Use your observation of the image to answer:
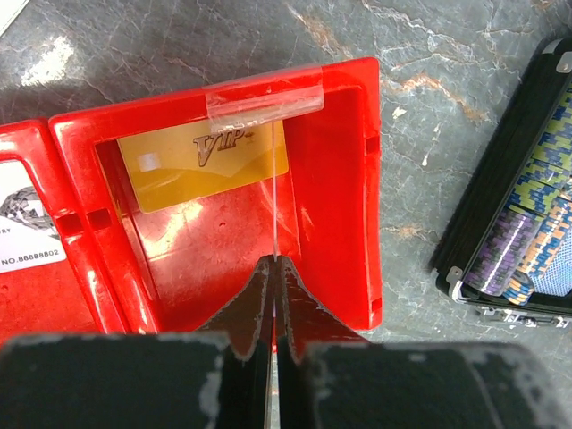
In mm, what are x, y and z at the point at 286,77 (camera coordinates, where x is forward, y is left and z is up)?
(139, 0, 49)

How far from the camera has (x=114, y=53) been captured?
0.596ft

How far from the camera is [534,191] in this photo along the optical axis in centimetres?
28.4

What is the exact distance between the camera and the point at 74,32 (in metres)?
0.173

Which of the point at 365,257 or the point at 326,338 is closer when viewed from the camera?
the point at 326,338

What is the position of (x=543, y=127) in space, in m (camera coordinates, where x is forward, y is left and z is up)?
(0.271, -0.180, 0.061)

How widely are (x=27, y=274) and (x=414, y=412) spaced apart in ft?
0.732

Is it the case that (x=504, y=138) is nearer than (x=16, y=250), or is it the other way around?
(x=16, y=250)

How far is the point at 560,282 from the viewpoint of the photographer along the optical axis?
1.249ft

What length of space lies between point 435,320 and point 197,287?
240mm

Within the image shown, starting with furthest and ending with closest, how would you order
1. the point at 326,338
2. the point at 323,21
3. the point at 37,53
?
the point at 323,21
the point at 37,53
the point at 326,338

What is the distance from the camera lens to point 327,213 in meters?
0.211

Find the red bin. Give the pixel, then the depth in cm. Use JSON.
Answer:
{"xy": [334, 179], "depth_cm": 19.2}

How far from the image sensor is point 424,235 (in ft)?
1.035

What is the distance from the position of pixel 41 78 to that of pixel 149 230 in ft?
0.295

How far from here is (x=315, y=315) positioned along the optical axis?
8.8 cm

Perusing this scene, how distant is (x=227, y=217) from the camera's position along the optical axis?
0.234 metres

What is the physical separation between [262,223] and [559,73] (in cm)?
22.9

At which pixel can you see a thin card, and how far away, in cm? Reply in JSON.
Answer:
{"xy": [274, 197], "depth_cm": 24.0}
